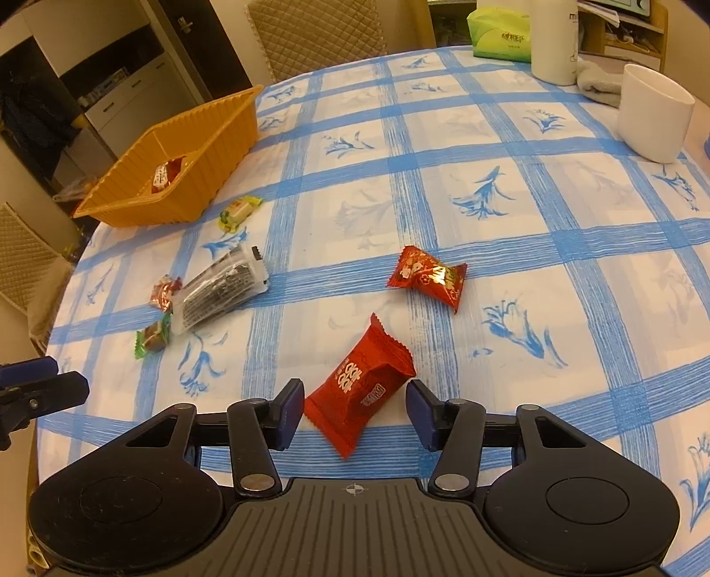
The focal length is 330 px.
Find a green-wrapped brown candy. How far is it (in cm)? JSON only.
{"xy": [153, 339], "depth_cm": 23.4}
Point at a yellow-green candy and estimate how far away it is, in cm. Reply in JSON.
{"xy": [239, 212], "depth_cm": 28.9}
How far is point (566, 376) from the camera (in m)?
0.154
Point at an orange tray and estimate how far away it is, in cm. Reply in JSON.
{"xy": [213, 150], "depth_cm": 29.9}
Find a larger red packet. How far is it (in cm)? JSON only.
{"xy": [362, 386], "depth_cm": 15.6}
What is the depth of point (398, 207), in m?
0.251
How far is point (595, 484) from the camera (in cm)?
4.7
